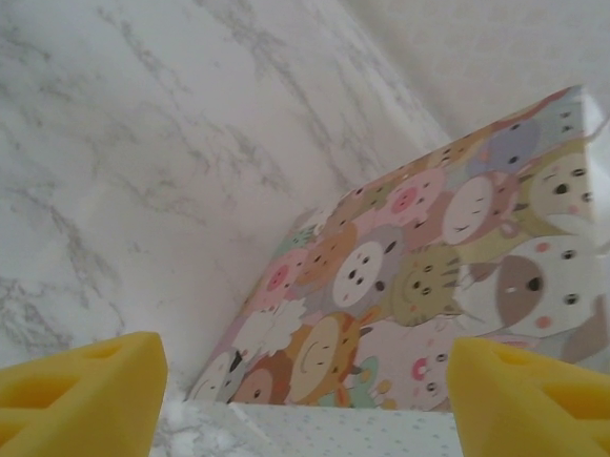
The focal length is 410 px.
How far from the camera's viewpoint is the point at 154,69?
35.8 cm

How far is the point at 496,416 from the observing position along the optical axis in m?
0.072

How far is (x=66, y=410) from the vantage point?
2.38 inches

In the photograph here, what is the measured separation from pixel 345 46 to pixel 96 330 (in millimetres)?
487

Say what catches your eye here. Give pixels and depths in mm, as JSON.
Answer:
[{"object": "bag", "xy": [421, 262], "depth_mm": 222}]

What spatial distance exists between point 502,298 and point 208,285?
9.30 inches

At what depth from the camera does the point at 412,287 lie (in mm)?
213

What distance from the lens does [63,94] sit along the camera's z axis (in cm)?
30.0

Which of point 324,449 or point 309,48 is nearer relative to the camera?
point 324,449

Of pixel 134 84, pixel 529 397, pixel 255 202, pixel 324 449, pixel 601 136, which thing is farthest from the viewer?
pixel 255 202

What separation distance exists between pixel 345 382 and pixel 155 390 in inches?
5.18

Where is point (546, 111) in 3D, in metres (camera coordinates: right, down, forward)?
(0.142, -0.068, 0.239)

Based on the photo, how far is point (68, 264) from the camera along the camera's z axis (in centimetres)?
27.4

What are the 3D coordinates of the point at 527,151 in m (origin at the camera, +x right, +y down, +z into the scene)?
(0.121, -0.042, 0.223)

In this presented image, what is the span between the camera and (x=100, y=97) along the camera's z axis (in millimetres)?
319

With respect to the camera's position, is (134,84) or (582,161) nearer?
(582,161)

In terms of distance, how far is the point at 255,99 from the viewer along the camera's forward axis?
0.431 m

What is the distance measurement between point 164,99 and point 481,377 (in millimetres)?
350
